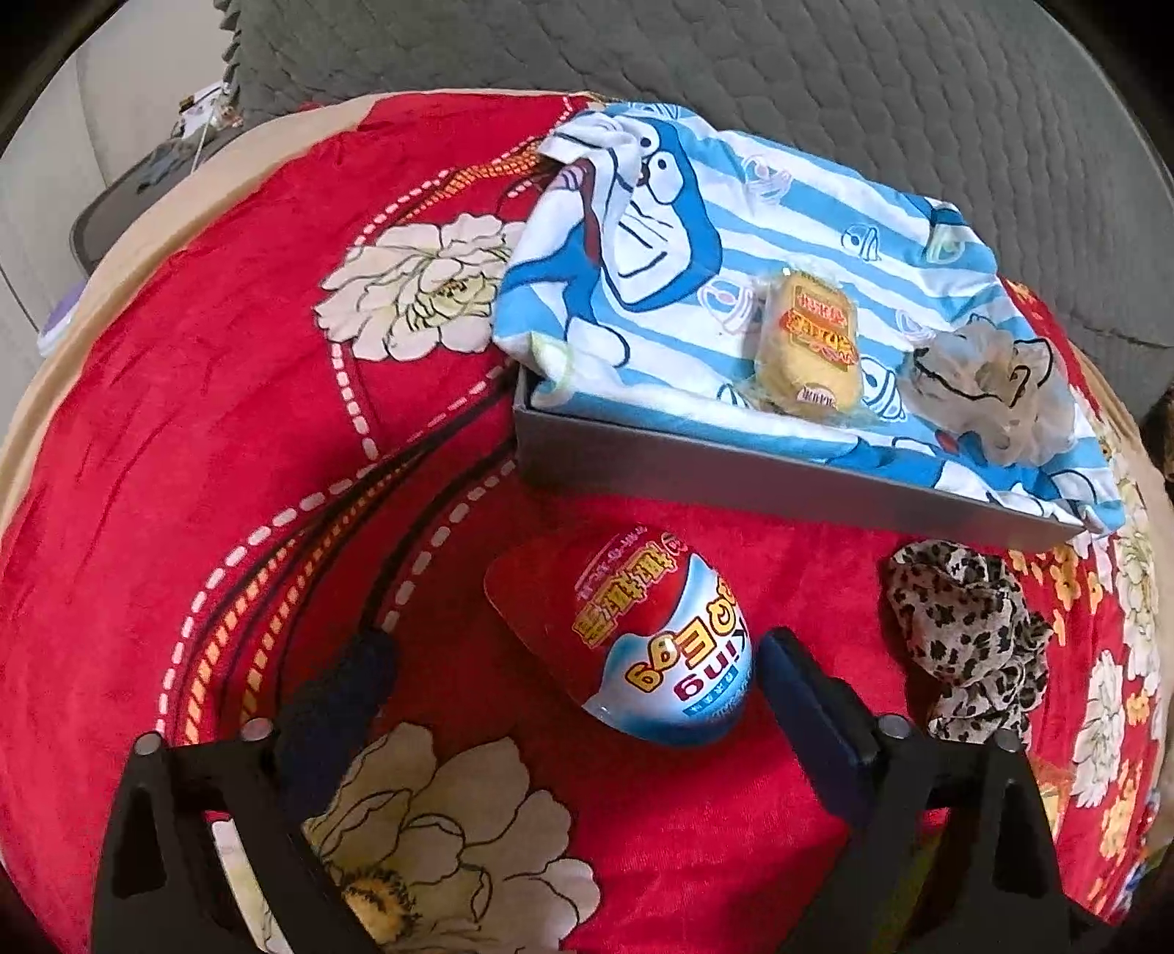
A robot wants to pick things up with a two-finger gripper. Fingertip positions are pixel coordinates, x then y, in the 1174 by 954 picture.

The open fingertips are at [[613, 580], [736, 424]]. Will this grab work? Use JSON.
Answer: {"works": false, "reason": "finger_hits_object"}

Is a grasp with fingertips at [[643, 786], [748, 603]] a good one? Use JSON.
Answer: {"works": true}

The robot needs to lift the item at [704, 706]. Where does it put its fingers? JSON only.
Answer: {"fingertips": [[531, 742], [701, 542]]}

